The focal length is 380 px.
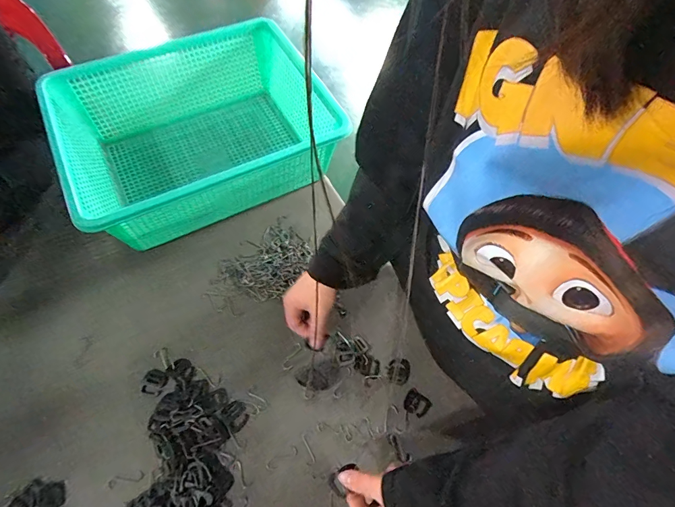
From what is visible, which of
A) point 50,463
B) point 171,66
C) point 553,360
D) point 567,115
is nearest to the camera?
point 567,115

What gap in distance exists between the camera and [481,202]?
227 mm

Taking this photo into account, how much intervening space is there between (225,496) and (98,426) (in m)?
0.178

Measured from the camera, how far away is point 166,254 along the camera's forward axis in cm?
58.6

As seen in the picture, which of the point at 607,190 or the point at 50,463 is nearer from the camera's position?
the point at 607,190

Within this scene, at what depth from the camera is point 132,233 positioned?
0.516 m

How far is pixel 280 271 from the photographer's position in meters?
0.557

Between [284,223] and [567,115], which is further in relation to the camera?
[284,223]

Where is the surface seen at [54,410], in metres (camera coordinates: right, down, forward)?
(-0.343, 0.190, 0.470)

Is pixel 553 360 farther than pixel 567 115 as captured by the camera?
Yes

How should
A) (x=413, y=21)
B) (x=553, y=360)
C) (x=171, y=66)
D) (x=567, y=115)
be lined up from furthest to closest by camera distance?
(x=171, y=66), (x=413, y=21), (x=553, y=360), (x=567, y=115)

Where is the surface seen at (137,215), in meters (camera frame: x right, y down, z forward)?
(-0.243, -0.047, 0.472)

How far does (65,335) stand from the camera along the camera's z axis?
522 mm

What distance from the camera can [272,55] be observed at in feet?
2.336

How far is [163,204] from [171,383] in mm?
224

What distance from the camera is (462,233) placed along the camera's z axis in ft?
0.837

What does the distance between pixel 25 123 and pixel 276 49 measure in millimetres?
462

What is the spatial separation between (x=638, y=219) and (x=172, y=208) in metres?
0.482

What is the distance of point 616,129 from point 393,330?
0.421 m

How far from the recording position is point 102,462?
446 mm

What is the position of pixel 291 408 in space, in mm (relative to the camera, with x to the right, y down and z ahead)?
(-57, 193, 480)

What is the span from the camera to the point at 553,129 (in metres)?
0.162

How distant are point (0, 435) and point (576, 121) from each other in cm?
62.7
